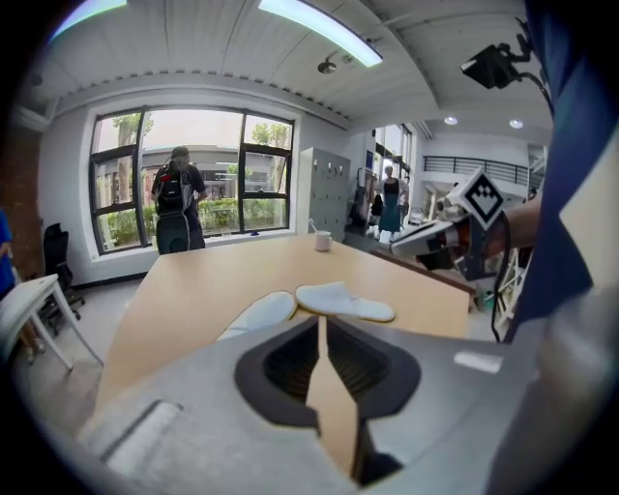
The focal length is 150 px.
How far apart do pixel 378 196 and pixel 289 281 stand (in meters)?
4.02

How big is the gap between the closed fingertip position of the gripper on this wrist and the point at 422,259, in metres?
0.21

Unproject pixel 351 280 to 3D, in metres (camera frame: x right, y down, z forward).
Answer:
(0.129, 0.126, 0.489)

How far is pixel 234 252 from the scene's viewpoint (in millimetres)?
671

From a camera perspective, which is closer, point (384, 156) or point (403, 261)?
point (403, 261)

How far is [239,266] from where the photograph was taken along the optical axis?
1.775 feet

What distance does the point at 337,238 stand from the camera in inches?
113.99

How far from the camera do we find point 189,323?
248 millimetres

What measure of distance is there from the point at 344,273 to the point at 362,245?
9.214 ft

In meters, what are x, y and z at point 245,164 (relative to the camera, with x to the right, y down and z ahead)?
(-1.171, -1.358, 2.144)

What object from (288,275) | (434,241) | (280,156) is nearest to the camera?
(434,241)

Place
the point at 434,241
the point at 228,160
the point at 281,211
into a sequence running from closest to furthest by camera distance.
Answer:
the point at 434,241 → the point at 228,160 → the point at 281,211

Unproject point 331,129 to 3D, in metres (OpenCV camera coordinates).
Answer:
(0.349, -2.409, 2.539)

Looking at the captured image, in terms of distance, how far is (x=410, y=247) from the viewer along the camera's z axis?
0.21 meters

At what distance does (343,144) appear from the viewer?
282.9cm

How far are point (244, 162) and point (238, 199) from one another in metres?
0.63

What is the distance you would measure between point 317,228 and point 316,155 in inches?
48.25

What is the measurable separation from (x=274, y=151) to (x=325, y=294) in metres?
2.78

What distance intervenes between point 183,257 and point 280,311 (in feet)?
2.00

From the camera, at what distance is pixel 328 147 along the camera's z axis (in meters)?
2.64

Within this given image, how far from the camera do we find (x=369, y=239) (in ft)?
10.07

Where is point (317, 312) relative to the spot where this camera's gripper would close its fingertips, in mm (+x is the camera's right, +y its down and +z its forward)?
(0, 110, 219)

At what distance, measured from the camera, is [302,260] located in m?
0.64

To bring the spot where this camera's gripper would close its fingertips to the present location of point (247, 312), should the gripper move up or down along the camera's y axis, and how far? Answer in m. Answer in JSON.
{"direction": "down", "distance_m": 0.105}

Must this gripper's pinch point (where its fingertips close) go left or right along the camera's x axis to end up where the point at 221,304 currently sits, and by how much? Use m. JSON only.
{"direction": "left", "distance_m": 0.255}

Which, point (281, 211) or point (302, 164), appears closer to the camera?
point (302, 164)

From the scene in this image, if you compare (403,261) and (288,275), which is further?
(403,261)
